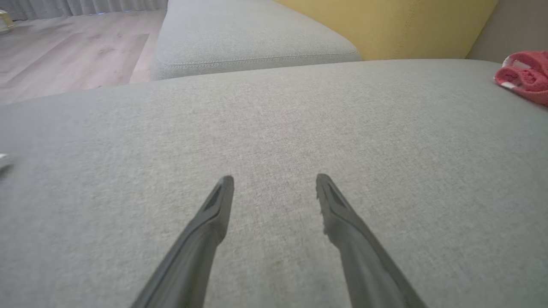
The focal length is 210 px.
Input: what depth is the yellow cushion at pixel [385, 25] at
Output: approx. 52.8 cm
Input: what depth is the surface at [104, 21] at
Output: approx. 215.9 cm
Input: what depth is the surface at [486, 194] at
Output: approx. 15.2 cm
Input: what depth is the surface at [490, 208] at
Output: approx. 14.4 cm
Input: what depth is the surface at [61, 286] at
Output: approx. 10.3 cm
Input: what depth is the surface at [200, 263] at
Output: approx. 6.8 cm
